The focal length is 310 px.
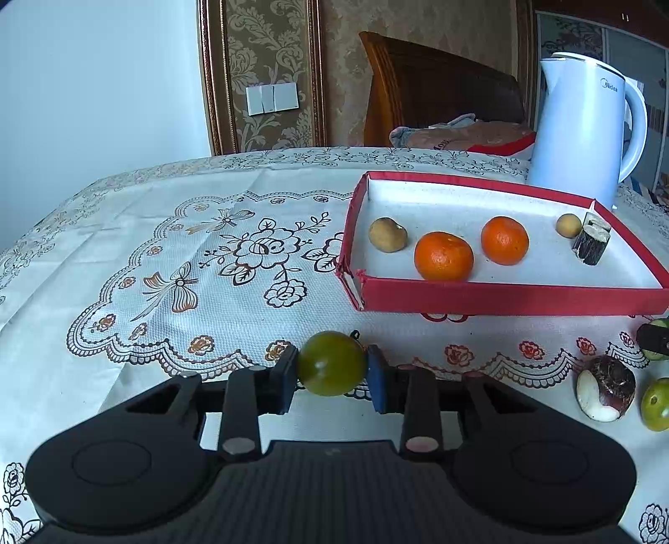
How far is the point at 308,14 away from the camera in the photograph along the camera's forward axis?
756 mm

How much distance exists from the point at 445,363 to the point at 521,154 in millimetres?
1426

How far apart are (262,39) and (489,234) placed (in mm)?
902

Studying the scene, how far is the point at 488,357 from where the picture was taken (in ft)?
0.560

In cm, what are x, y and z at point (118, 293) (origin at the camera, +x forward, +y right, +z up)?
(23.4, -18.9, -1.4)

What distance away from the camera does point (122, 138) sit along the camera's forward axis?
692mm

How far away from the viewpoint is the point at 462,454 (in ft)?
0.177

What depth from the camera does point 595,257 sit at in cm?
22.9

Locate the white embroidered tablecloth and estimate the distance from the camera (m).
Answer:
(166,260), 0.273 m

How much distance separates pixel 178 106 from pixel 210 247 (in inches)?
27.61

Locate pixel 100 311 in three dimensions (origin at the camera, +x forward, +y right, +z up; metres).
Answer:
(0.214, -0.197, -0.028)

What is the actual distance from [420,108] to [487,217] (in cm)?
109.0

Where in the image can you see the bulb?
(606,386)

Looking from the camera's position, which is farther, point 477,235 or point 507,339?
point 477,235

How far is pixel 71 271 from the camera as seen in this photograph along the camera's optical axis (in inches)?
10.54

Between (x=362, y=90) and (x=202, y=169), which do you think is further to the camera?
(x=362, y=90)

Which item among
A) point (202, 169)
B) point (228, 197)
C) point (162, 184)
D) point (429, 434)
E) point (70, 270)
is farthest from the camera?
point (202, 169)

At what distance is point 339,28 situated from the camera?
896 mm

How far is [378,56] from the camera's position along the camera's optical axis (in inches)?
38.12
